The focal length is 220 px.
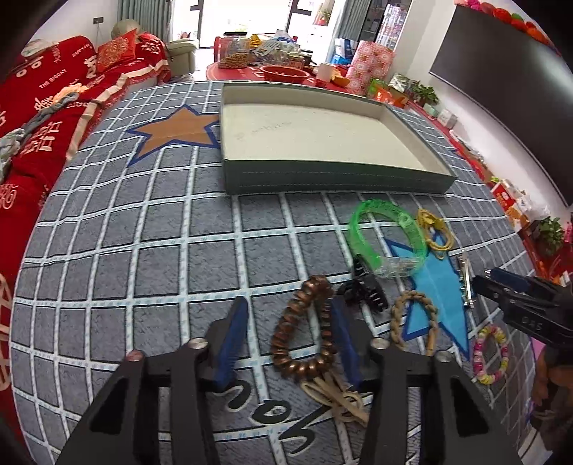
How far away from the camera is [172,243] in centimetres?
14.1

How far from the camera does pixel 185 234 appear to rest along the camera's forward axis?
147 mm

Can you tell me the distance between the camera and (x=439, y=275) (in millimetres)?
170

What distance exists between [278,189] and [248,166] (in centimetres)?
3.8

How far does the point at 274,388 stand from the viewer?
0.343ft

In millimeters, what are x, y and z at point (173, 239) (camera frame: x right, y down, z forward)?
(-83, -4, 143)

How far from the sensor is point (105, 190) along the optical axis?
0.155 meters

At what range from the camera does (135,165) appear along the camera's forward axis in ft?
0.582

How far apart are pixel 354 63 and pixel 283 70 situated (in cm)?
185.6

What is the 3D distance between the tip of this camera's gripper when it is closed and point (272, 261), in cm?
3.2

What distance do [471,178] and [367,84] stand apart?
2411 millimetres

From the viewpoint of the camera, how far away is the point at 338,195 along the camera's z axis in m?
0.198

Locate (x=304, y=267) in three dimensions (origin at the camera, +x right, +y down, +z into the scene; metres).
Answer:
(0.010, 0.016, 0.150)

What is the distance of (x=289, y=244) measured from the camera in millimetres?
158

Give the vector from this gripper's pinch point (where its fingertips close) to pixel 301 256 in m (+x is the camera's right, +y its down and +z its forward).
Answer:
(0.009, -0.027, 0.024)

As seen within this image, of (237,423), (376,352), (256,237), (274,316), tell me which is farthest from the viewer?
(256,237)

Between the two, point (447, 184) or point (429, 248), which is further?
point (447, 184)

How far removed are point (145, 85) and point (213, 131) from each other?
5.703ft

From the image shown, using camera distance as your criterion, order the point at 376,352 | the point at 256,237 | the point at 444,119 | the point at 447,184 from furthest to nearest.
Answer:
the point at 444,119, the point at 447,184, the point at 256,237, the point at 376,352

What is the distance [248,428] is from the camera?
88 mm

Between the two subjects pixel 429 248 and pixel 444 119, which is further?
pixel 444 119

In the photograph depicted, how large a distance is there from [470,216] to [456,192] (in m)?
0.048

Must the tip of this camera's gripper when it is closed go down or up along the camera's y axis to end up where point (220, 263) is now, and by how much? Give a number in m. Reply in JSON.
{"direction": "up", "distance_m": 0.023}

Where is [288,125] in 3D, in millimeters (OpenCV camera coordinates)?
(0, -151, 252)

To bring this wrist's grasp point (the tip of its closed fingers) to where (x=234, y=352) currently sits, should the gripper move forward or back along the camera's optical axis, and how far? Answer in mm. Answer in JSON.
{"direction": "back", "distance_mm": 51}

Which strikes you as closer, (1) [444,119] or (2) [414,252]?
(2) [414,252]

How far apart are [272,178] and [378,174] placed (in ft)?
0.332
